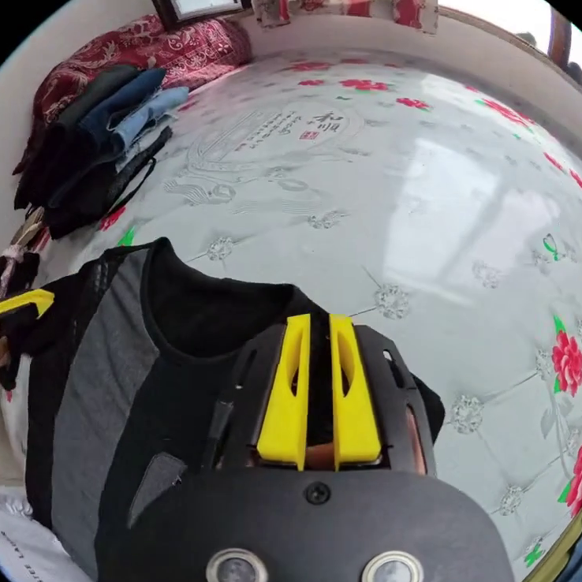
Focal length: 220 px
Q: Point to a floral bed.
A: (418, 195)
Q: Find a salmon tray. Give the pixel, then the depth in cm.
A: can't see any salmon tray
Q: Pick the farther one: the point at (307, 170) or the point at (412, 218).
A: the point at (307, 170)
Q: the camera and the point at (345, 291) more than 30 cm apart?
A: nope
